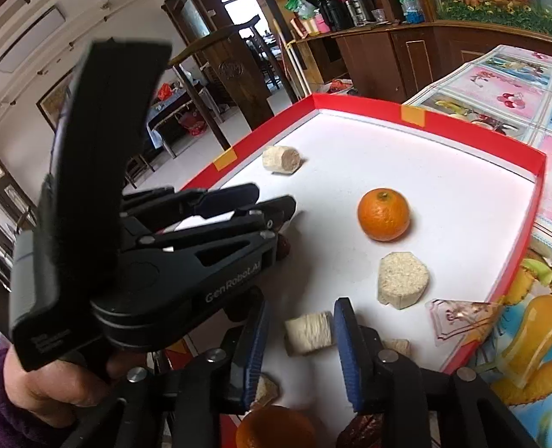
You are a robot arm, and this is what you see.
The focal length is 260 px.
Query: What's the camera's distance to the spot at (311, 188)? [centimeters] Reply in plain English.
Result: The depth of the spot at (311, 188) is 21 cm.
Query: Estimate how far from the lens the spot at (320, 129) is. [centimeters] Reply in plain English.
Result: In camera coordinates, the spot at (320, 129) has a depth of 28 cm.
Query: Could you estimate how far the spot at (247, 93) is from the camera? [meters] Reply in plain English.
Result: Looking through the camera, the spot at (247, 93) is about 0.99 m away.
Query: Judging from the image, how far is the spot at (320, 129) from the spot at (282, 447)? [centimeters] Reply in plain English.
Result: In the real scene, the spot at (320, 129) and the spot at (282, 447) are separated by 28 cm, point to point.
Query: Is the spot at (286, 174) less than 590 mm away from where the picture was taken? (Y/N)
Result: Y
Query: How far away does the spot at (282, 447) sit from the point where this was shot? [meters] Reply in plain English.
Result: The spot at (282, 447) is at a depth of 0.08 m.
